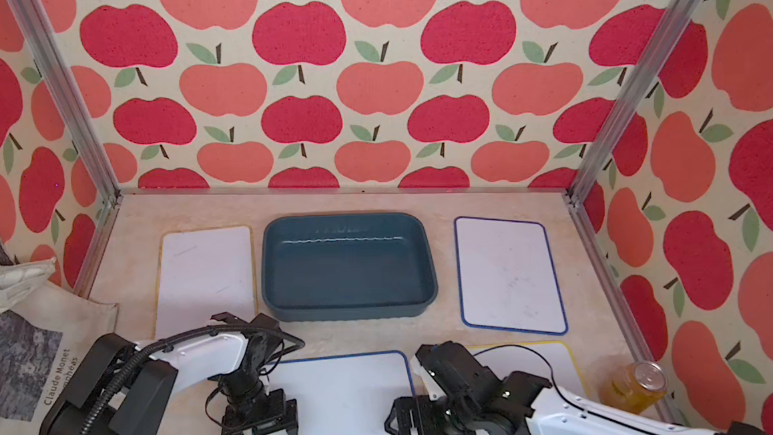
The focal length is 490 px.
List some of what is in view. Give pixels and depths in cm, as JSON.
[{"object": "beige printed tote bag", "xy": [11, 345], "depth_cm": 82.2}]
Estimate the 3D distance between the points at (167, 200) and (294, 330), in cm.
49.4
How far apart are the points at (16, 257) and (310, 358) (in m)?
0.58
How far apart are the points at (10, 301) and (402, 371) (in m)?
0.68
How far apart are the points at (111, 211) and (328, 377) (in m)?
0.72
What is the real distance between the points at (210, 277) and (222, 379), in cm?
36.5
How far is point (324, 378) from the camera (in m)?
0.91
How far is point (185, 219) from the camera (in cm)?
118.0
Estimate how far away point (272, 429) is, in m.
0.76
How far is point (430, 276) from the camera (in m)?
0.99
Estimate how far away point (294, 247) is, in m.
1.12
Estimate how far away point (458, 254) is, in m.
1.11
